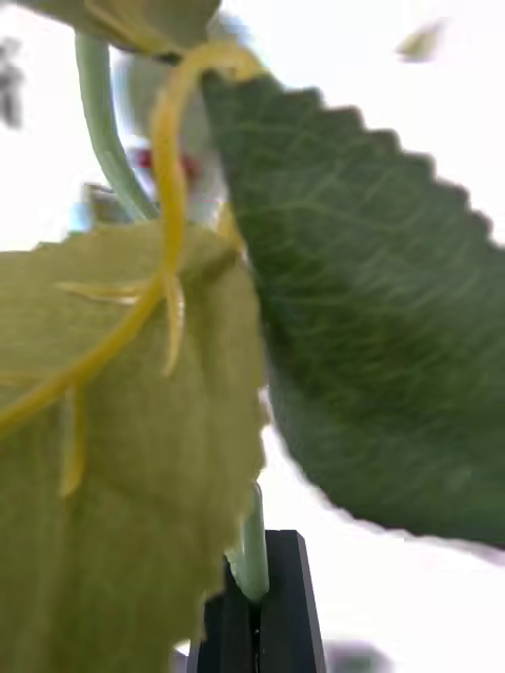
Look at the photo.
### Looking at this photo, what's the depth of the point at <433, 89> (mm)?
281 mm

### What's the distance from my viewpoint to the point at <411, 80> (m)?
0.288 m

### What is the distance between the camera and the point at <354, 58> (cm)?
30.7 cm

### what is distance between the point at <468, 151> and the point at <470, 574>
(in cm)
28.3 cm

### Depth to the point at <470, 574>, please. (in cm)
27.8 cm

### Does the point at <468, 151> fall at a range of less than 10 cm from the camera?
no

